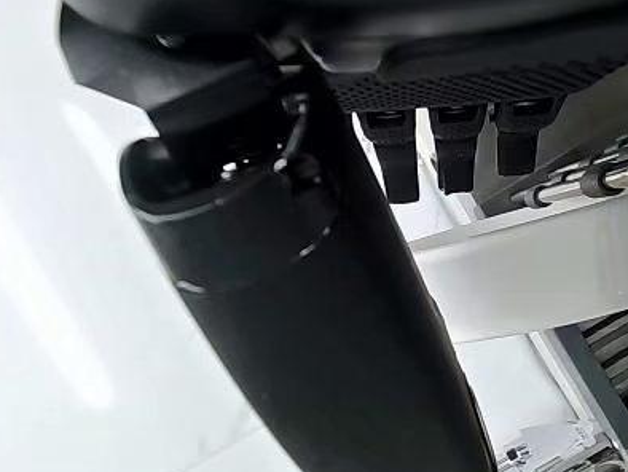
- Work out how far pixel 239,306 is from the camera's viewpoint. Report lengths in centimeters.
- 6.8 cm from the camera.
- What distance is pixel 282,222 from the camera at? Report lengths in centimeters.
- I'd say 6.2 cm.
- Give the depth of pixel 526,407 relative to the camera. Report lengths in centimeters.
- Roughly 47.1 cm from the viewpoint.
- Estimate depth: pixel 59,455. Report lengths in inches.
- The depth is 21.4 in.
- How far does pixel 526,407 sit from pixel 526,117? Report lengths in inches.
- Close to 17.2 in.
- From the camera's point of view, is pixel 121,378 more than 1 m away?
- nope
